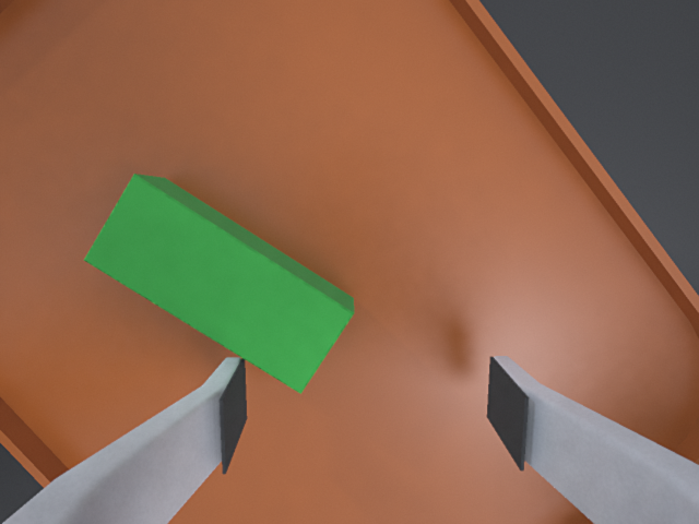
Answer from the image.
### What's the depth of the point at (x=459, y=500) in this frame?
19.4 cm

### The point at (x=205, y=213) from the tray at pixel (x=363, y=198), distance?
5.6 cm

### Guess how far the point at (x=488, y=234) is from the lens.
18.1 cm

### What's the range from the camera to the tray at pixel (x=363, y=198)?
17.9 cm

### distance from camera to the point at (x=404, y=163)?
17.8 cm

